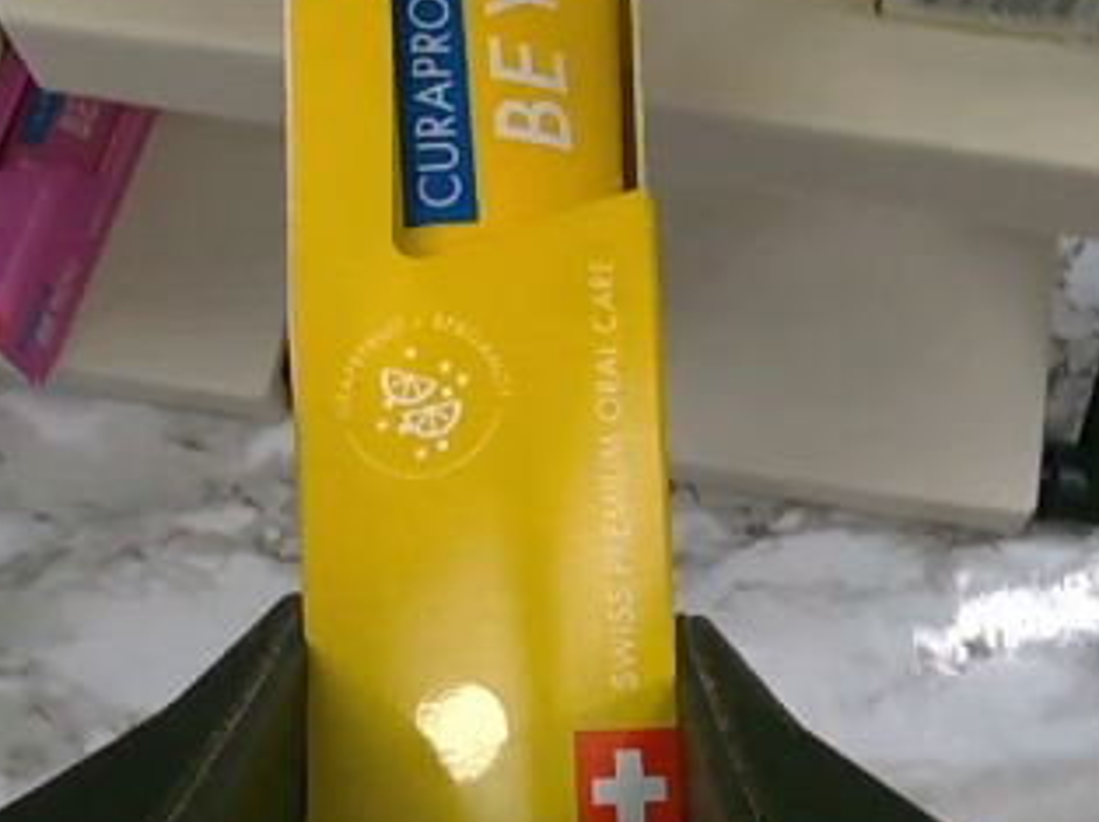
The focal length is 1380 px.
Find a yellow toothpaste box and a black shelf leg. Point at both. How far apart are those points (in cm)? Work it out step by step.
Yellow toothpaste box: pixel (470, 215), depth ≈ 14.3 cm
Black shelf leg: pixel (1086, 470), depth ≈ 40.6 cm
Difference in the image plane ≈ 16.6 cm
Depth difference = 40.6 − 14.3 = 26.3 cm
Distance = √(difference in the image plane² + depth difference²) = √(16.6² + 26.3²) = 31.1 cm
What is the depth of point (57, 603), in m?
0.444
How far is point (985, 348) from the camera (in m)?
0.418
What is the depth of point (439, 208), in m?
0.143
